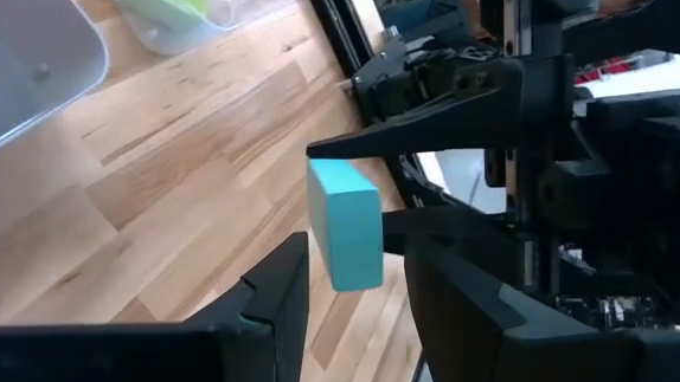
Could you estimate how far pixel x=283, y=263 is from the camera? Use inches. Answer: about 3.3 inches
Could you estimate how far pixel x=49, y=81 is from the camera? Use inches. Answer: about 9.6 inches
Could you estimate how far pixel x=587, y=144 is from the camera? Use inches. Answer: about 5.7 inches
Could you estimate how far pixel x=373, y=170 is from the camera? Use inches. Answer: about 22.3 inches
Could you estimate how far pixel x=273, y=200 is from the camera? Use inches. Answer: about 15.7 inches
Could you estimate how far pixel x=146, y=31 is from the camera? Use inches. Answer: about 12.1 inches
